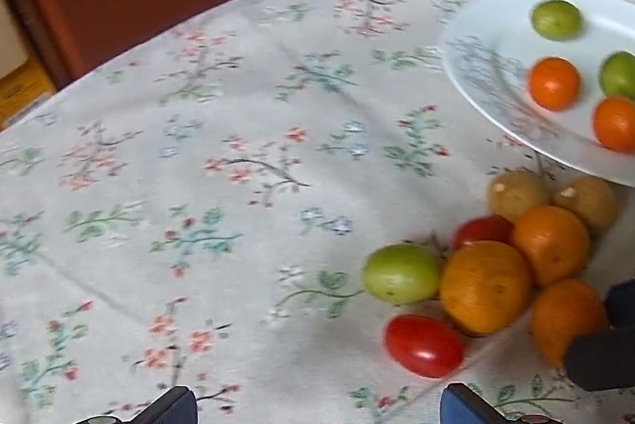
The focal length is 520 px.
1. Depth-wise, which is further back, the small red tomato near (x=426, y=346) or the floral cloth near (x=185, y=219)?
The floral cloth.
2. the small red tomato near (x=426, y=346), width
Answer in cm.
2.0 centimeters.
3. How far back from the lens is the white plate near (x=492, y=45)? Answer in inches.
11.5 inches.
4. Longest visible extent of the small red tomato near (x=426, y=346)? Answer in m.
0.030 meters.
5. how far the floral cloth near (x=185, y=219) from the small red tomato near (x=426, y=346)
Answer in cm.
13.4 centimeters.
